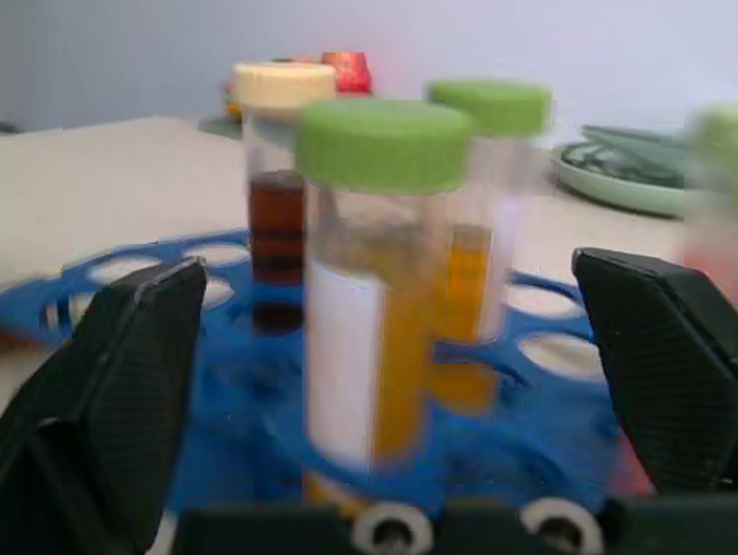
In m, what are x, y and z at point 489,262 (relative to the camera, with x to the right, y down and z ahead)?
(0.037, -0.005, 0.183)

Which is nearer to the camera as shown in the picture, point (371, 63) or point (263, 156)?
point (263, 156)

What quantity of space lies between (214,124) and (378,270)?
0.667 metres

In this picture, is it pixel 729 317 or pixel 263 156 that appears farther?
pixel 263 156

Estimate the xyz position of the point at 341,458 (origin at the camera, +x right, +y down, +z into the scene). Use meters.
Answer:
(-0.007, 0.042, 0.138)

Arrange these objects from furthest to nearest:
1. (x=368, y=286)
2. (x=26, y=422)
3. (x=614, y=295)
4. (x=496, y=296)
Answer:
(x=496, y=296)
(x=368, y=286)
(x=614, y=295)
(x=26, y=422)

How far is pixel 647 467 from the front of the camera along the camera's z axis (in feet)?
0.265

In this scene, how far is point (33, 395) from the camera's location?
2.43 inches

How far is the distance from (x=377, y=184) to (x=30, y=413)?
7.5 cm

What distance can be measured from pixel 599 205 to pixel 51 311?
0.413m

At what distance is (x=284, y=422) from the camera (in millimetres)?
142

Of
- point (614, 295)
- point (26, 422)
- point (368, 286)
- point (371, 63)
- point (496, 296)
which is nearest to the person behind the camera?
point (26, 422)

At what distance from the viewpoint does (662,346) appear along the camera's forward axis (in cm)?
7.8

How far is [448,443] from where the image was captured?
0.142m

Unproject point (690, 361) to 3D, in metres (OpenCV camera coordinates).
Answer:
(0.038, 0.010, 0.072)

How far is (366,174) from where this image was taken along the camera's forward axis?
0.116 metres

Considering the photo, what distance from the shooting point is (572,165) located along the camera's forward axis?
1.726 ft

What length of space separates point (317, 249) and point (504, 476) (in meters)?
0.069

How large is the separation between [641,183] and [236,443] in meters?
0.430

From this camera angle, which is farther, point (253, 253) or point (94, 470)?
point (253, 253)

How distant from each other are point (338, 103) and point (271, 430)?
0.252ft

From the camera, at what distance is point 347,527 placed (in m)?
0.051

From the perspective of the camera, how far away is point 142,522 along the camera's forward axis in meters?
0.069
